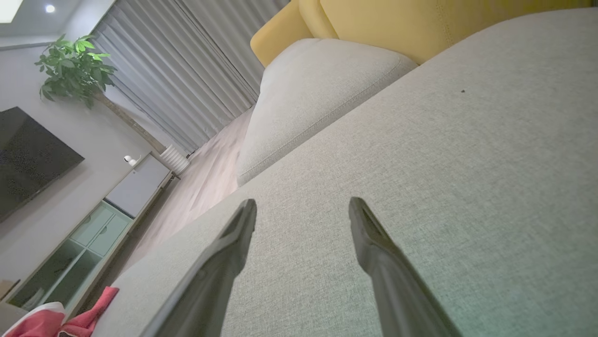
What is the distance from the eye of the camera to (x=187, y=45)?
3.081m

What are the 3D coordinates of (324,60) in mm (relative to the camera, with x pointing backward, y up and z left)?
(-818, 452, -90)

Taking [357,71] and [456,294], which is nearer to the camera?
[456,294]

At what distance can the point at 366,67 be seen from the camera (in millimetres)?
557

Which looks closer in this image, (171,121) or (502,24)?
(502,24)

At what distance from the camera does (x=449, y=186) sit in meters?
0.173

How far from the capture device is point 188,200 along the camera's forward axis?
207.7cm

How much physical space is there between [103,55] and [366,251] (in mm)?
3863

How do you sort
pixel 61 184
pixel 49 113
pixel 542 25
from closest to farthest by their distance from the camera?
pixel 542 25 → pixel 61 184 → pixel 49 113

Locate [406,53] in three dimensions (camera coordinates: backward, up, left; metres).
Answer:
(-0.582, 0.344, -0.275)

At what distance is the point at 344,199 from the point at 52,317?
21.23 inches

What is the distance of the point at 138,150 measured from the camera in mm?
3065

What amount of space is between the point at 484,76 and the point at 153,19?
3926mm

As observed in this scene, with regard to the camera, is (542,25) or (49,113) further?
(49,113)

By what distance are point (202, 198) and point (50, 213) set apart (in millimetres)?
1388

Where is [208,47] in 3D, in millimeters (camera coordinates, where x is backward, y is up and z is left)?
(-3113, 1920, 1247)

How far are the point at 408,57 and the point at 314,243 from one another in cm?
60.1

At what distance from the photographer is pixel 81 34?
285.9cm

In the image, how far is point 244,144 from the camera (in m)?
0.747

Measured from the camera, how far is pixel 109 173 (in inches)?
100.90

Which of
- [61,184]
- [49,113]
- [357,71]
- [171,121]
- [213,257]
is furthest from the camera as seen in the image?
[171,121]

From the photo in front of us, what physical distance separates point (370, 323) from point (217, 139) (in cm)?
356.1

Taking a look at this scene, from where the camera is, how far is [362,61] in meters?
0.597
